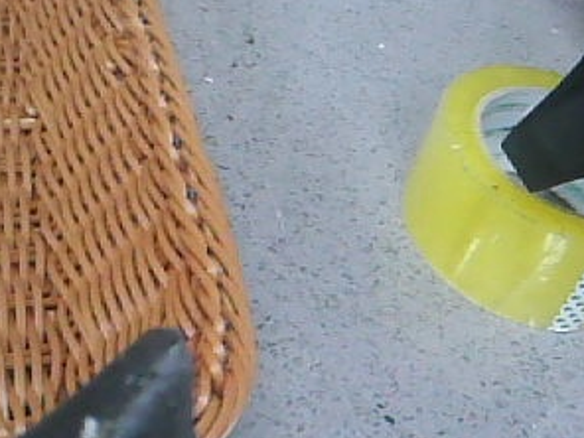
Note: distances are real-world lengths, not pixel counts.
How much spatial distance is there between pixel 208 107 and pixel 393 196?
8.8cm

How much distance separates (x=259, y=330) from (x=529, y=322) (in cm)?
11.0

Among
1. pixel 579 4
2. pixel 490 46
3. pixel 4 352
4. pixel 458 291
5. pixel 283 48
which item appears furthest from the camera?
pixel 579 4

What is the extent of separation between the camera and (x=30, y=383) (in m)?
0.292

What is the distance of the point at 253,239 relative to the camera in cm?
37.3

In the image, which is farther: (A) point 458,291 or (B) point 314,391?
(A) point 458,291

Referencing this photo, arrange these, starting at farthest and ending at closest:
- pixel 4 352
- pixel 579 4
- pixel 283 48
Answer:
1. pixel 579 4
2. pixel 283 48
3. pixel 4 352

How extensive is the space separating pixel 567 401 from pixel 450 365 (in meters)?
0.046

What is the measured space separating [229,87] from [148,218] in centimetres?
15.0

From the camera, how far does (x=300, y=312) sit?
1.162 ft

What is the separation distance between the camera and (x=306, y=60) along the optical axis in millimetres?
466

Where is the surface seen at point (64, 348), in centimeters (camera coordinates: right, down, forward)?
(-6.6, 3.8, 30.0)

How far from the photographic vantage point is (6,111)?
365mm

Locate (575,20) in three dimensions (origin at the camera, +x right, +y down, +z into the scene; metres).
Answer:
(0.170, -0.119, 0.565)

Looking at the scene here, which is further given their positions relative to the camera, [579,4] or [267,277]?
[579,4]

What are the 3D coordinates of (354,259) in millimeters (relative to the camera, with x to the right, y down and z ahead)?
(24, 16, 381)

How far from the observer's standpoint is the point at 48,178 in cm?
33.8

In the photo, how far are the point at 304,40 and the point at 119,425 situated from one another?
404 millimetres

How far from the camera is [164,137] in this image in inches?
11.68

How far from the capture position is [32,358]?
29.5cm

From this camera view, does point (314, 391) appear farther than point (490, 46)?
No

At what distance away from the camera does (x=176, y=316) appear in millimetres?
271

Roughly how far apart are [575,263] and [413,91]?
0.150 m
